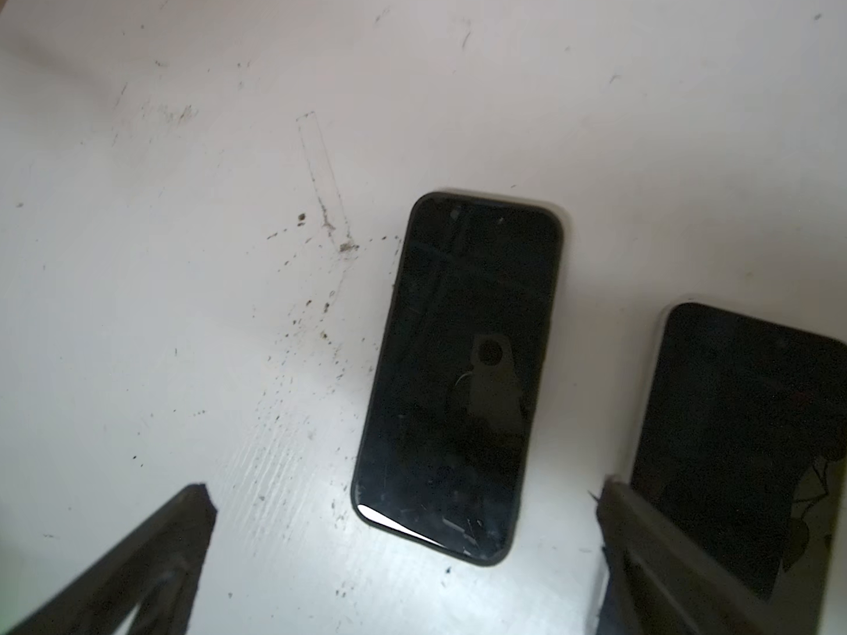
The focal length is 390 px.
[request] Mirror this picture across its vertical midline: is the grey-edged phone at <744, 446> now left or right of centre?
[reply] left
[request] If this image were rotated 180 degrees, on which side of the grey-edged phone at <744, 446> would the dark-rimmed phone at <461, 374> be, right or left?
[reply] right
